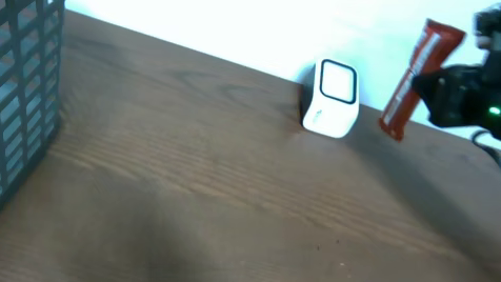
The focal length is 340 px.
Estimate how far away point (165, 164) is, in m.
0.48
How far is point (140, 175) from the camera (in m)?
0.46
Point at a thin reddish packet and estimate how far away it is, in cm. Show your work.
Pixel: (442, 37)
Edges: (384, 130), (447, 25)
Apparent size = √((447 - 384)² + (130 - 25)²) = 122 px
Physical size ≈ 16.0 cm
Distance = focal length · physical size / apparent size = 340 · 16.0 / 122 = 44.6 cm
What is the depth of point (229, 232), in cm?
44.7
